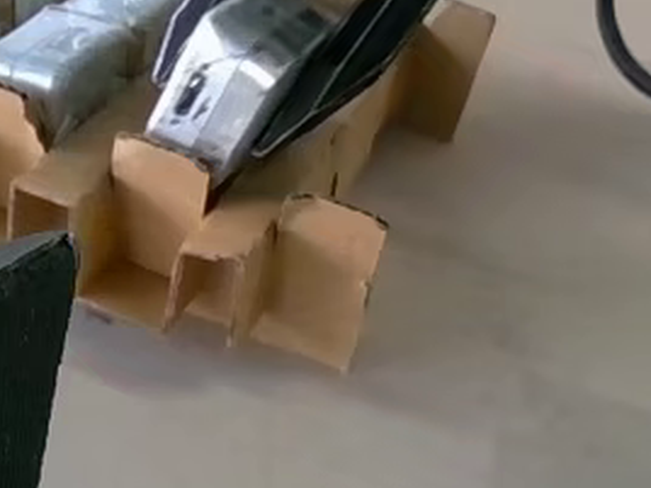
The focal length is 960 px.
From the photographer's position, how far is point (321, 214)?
0.792 feet

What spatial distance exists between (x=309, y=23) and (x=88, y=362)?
0.344 feet

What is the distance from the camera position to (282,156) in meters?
0.264

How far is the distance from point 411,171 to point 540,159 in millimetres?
57

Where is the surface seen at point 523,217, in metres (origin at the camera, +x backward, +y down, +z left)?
(-0.335, -0.010, -0.069)

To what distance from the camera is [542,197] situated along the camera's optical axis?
1.140 ft

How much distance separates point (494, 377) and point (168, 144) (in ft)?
0.362

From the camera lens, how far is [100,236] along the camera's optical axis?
0.843 ft

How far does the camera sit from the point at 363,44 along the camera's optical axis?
0.245 meters

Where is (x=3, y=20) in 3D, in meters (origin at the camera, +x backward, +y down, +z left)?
(-0.298, -0.071, 0.102)

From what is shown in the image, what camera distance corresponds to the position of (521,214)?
0.336 m

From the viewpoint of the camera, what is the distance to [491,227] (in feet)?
1.072

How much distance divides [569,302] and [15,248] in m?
0.237

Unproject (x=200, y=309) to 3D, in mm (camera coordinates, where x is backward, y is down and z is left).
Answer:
(-262, 18, 34)

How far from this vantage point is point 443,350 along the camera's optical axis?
0.274 meters

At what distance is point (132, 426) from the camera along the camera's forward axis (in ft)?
0.758

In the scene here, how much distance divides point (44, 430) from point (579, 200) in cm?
28.8
